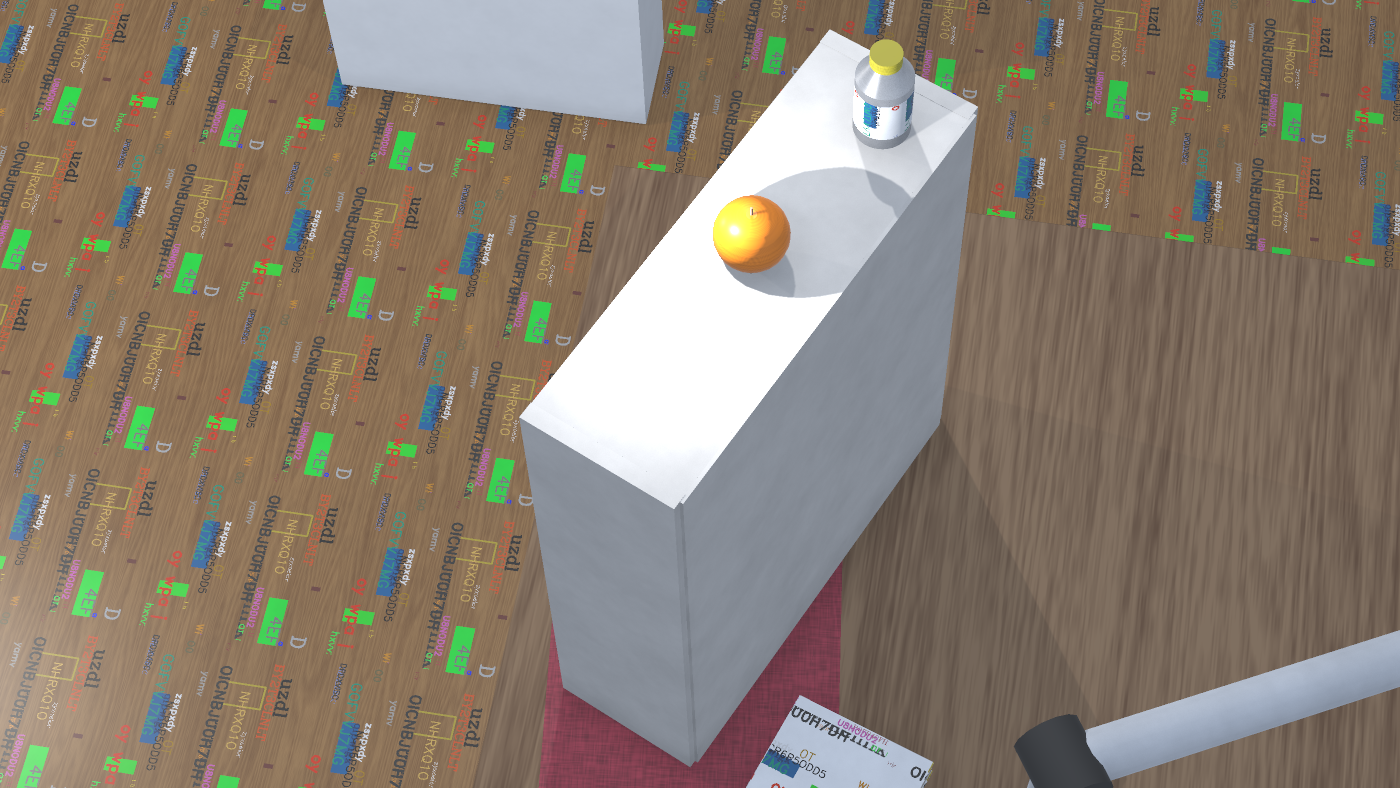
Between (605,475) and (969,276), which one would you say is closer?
(605,475)

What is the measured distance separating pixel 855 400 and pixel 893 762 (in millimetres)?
409

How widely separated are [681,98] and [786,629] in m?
1.520

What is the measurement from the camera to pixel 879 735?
2796 millimetres

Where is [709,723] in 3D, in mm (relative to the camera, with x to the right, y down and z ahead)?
(10, 340, 2770)

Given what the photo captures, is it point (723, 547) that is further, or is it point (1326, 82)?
point (1326, 82)

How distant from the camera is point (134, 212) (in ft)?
13.488

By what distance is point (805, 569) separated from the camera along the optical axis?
279.6cm

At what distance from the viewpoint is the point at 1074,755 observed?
2244mm

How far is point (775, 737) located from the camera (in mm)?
2798

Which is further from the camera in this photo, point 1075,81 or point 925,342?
point 1075,81

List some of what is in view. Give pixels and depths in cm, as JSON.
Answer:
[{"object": "bottle", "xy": [883, 96], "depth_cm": 240.0}]

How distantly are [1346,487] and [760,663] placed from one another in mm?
683

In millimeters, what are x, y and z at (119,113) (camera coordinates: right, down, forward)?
(-908, -439, 4203)

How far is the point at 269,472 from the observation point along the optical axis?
3885 millimetres

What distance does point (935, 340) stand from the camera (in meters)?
2.787

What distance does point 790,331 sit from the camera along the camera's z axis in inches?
93.51

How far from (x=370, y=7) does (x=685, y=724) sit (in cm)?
167.1
